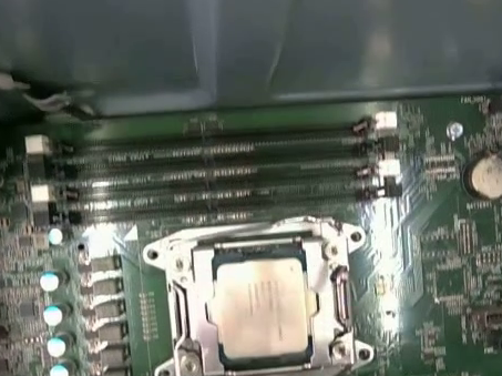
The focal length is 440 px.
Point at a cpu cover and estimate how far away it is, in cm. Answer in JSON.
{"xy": [188, 311], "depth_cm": 19.8}
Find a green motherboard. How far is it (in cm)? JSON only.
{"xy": [451, 344], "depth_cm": 21.3}
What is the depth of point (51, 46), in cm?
13.5
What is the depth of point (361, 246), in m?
0.207
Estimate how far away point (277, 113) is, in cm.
20.1
